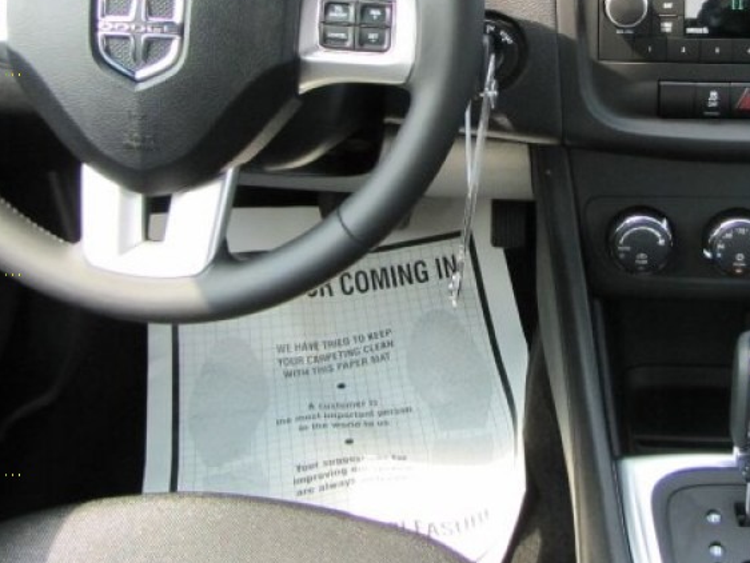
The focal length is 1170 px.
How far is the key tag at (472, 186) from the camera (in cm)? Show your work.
Opposite edges: (493, 40), (449, 286)
Real size ≈ 25.8 cm
Apparent size = √((493 - 449)² + (286 - 40)²) = 250 px
Depth = focal length × real size / apparent size = 1170 × 25.8 / 250 = 120.7 cm
